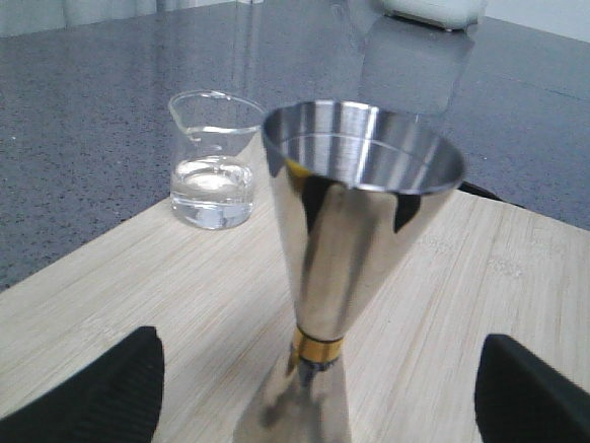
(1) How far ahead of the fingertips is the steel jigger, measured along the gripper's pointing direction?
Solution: 1.1 in
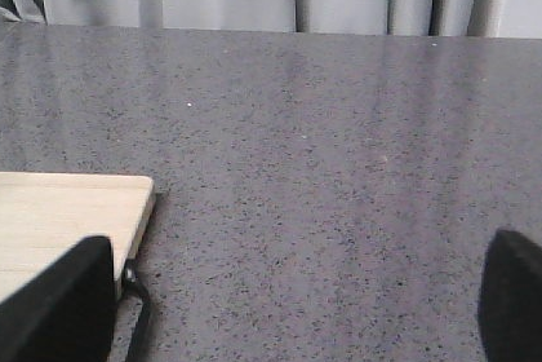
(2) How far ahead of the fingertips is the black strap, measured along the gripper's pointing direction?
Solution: 8.0 in
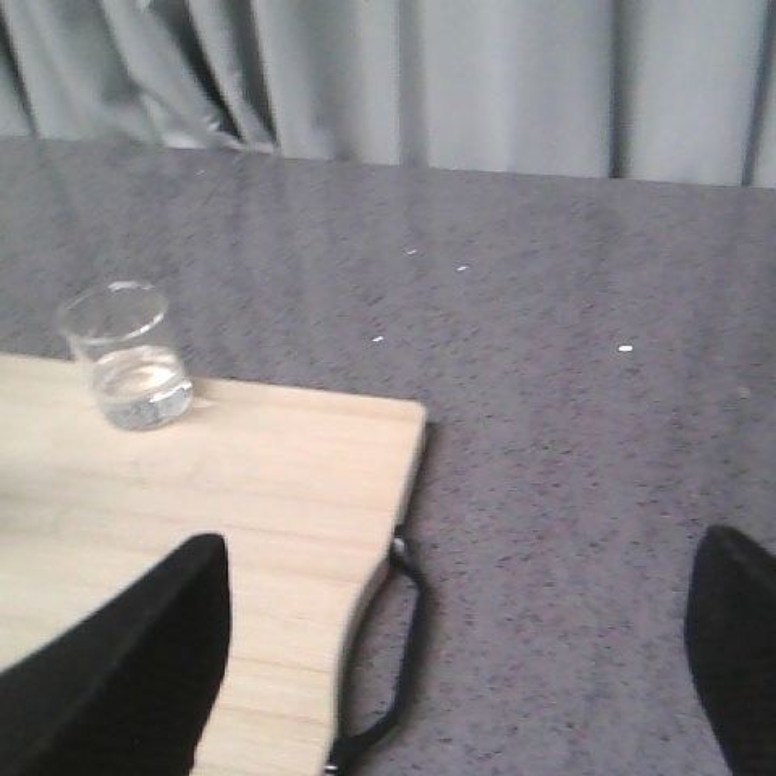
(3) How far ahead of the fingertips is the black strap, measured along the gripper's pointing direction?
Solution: 4.7 in
